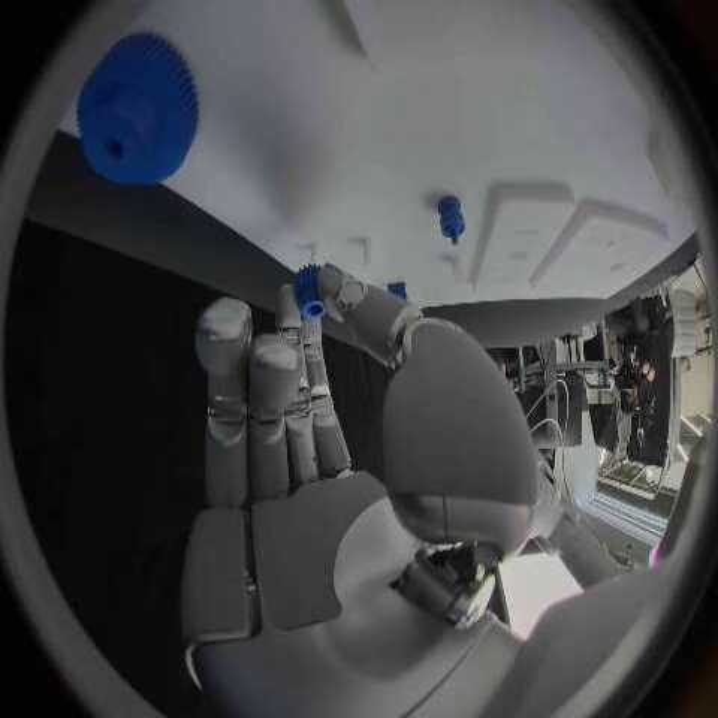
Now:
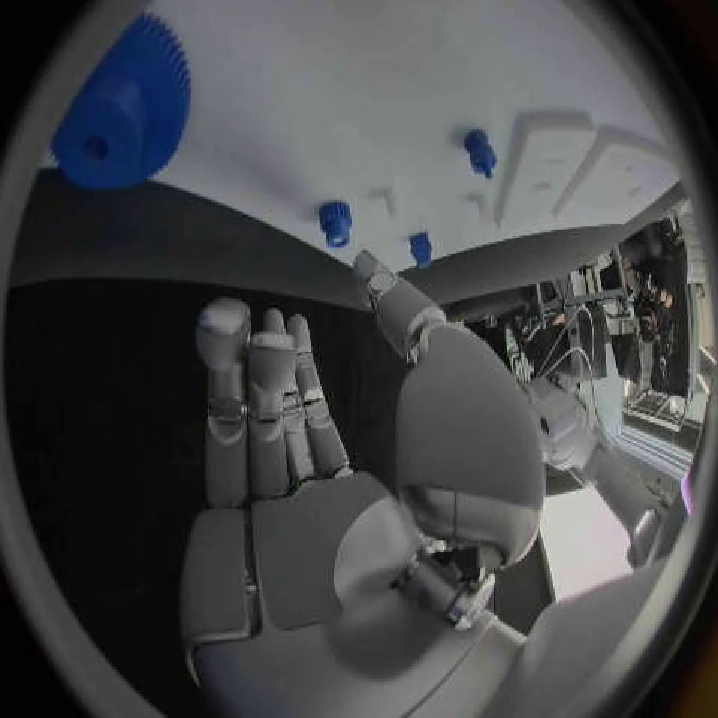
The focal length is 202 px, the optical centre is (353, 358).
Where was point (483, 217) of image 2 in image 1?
[458, 278]
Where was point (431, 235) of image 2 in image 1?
[407, 286]
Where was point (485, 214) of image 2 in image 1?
[459, 275]
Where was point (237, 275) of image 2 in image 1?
[226, 283]
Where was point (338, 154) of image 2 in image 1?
[321, 202]
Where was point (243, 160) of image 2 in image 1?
[240, 189]
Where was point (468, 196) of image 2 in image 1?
[443, 256]
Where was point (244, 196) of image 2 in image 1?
[239, 218]
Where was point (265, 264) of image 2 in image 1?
[253, 279]
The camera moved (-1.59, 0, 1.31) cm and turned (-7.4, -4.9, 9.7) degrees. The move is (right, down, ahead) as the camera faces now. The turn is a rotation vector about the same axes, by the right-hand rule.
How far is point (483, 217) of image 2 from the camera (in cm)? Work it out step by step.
Same point in image 1: (458, 278)
Lens distortion: too large to triangulate
Estimated depth ≈ 14.6 cm
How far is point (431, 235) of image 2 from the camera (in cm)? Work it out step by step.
Same point in image 1: (407, 286)
Lens distortion: too large to triangulate
Estimated depth ≈ 18.0 cm
